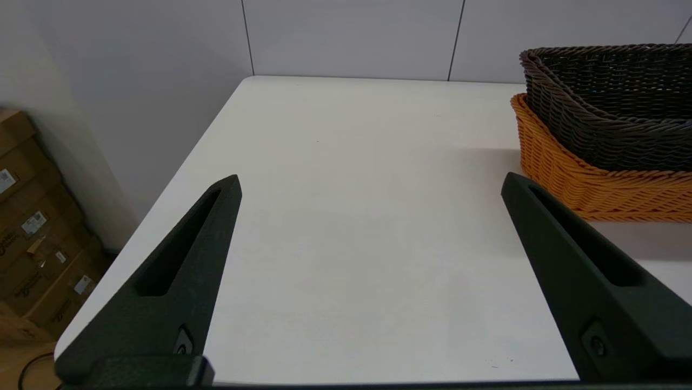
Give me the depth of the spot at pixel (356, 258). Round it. ~35 centimetres.
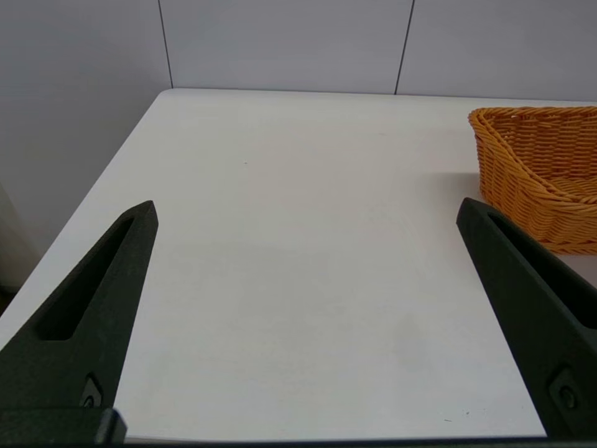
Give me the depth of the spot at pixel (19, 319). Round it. ~31 centimetres.
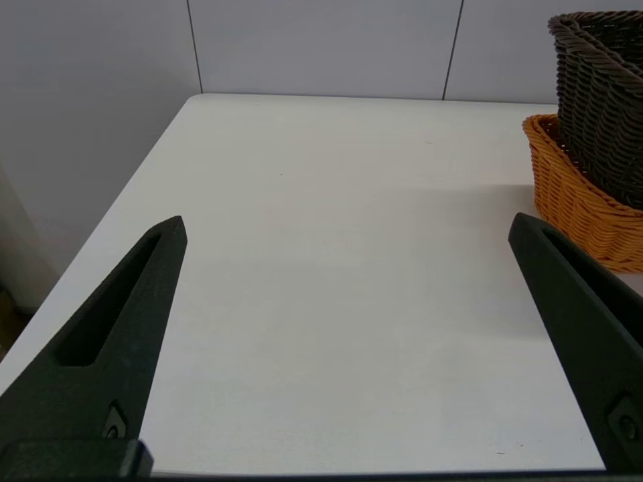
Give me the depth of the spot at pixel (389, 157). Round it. ~57 centimetres.
